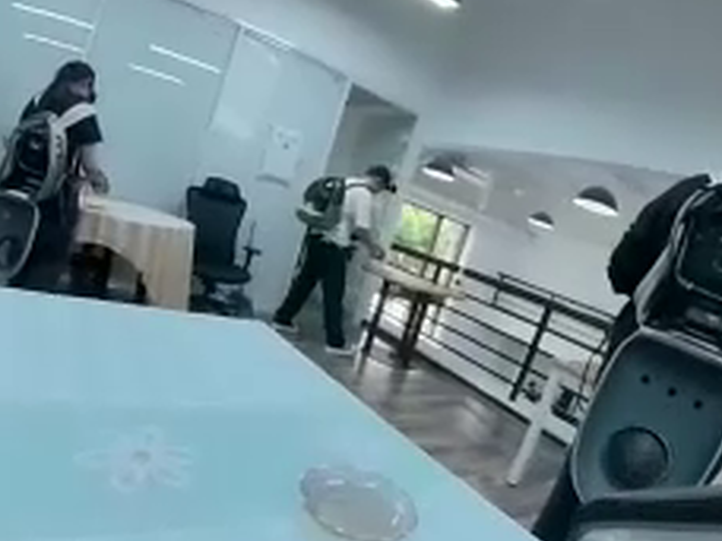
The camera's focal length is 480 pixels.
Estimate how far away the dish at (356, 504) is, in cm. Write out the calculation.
Real size ≈ 15.4 cm
Edge pixels: (302, 491), (416, 520)
Apparent size = √((416 - 302)² + (520 - 491)²) = 118 px
Distance from the camera = focal length · real size / apparent size = 480 · 15.4 / 118 = 62.6 cm
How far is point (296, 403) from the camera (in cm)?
89.3
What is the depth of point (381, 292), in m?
4.328
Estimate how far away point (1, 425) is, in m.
0.505
